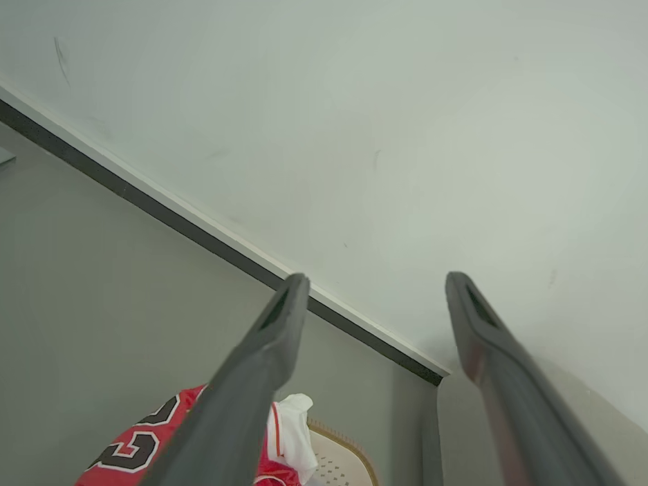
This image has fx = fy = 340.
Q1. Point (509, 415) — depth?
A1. It's 5.9 centimeters away.

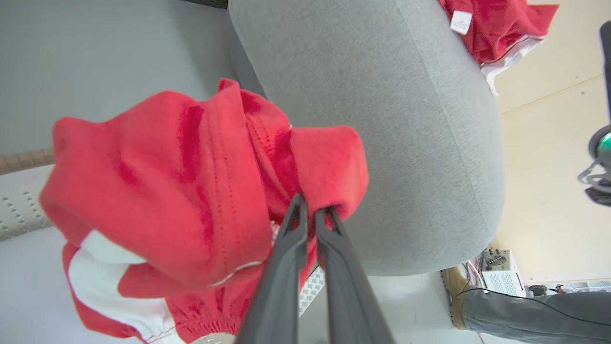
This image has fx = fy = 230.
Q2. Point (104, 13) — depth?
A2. It's 33.7 centimeters away.

